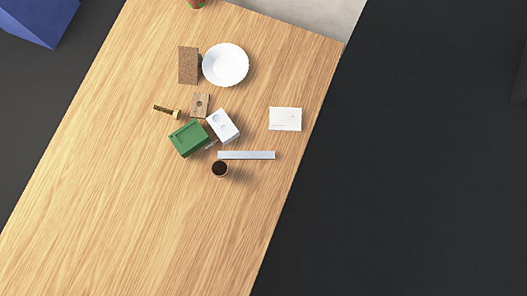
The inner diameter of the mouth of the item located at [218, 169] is 0.047 m.
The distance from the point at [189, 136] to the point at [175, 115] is 0.090 m.
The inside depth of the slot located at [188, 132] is 0.005 m.
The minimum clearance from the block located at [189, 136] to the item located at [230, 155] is 0.045 m.
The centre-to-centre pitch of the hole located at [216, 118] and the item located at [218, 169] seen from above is 0.163 m.
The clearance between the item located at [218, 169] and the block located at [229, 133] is 0.058 m.
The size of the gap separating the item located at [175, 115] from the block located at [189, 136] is 0.039 m.
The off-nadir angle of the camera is 12 deg.
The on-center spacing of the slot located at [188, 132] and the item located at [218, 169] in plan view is 0.154 m.
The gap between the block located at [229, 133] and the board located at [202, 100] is 0.010 m.
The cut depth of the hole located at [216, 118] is 0.006 m.
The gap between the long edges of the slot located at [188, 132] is 0.033 m.
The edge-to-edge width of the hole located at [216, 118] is 0.027 m.
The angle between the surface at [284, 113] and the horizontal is 0 deg.
